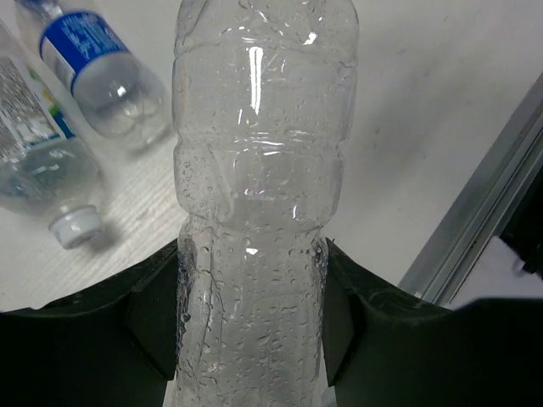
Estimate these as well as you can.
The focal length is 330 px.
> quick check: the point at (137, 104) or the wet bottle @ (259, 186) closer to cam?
wet bottle @ (259, 186)
